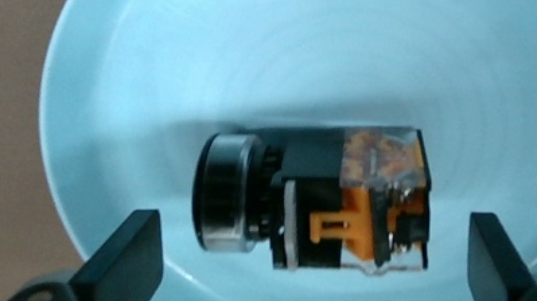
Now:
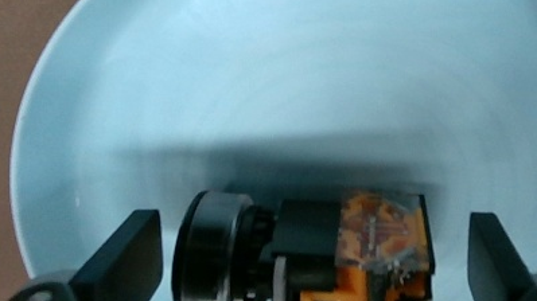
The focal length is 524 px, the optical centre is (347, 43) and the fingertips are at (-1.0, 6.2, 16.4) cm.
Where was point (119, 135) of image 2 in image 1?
[136, 93]
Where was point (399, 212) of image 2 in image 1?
[397, 144]
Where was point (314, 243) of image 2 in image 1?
[319, 167]
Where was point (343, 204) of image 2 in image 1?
[346, 140]
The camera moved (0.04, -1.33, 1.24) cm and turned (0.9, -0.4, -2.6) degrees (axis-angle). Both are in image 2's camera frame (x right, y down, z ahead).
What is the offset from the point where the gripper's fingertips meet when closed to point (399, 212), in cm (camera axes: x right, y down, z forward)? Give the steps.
Match in image 1: (397, 144)
Lens distortion: small
Corrected for the turn = (397, 144) rotated by (-0.9, 0.4, 2.6) degrees = (396, 155)
Disparity in y = 155 - 212 = -57 px
Pixels from centre = 155 - 43 = 112 px
Depth = (focal length * move down - pixels from centre * move ahead) / disparity = (524 * (-1.33) - 112 * 1.24) / (-57) = (-696.92 - 138.88) / (-57) = -835.8 / (-57) = 14.7 cm
Right of the camera = (x - centre x) * depth / focal length = (399 - 347) * 14.7 / 524 = 1.5 cm
Down from the camera = (y - centre y) * depth / focal length = (212 - 43) * 14.7 / 524 = 4.7 cm
Offset = (right, down, depth) - fingertips = (1.5, 4.7, 14.7) - (-1.0, 6.2, 16.4) = (2.5, -1.5, -1.7) cm
Between the fingers? maybe
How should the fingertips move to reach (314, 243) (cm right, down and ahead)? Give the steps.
Match in image 1: (319, 167)
Lens distortion: small
Corrected for the turn = (319, 167) rotated by (-0.9, 0.4, 2.6) degrees = (317, 174)
Disparity in y = 174 - 243 = -69 px
Pixels from centre = 174 - 43 = 131 px
Depth = (focal length * move down - pixels from centre * move ahead) / disparity = (524 * (-1.33) - 131 * 1.24) / (-69) = (-696.92 - 162.44) / (-69) = -859.36 / (-69) = 12.5 cm
Right of the camera = (x - centre x) * depth / focal length = (314 - 347) * 12.5 / 524 = -0.8 cm
Down from the camera = (y - centre y) * depth / focal length = (243 - 43) * 12.5 / 524 = 4.8 cm
Offset = (right, down, depth) - fingertips = (-0.8, 4.8, 12.5) - (-1.0, 6.2, 16.4) = (0.2, -1.4, -3.9) cm
Between the fingers? maybe
